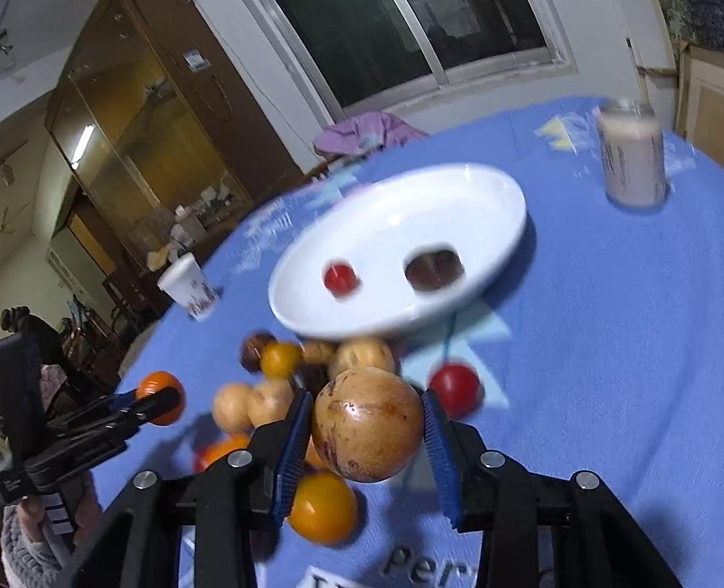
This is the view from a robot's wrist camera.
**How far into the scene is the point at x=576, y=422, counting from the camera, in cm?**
About 13.4 cm.

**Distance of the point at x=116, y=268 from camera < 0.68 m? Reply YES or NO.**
NO.

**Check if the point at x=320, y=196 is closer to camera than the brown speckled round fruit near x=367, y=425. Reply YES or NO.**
NO.

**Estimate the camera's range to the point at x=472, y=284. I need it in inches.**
About 7.9 in.

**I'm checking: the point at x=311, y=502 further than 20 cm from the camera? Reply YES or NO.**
NO.

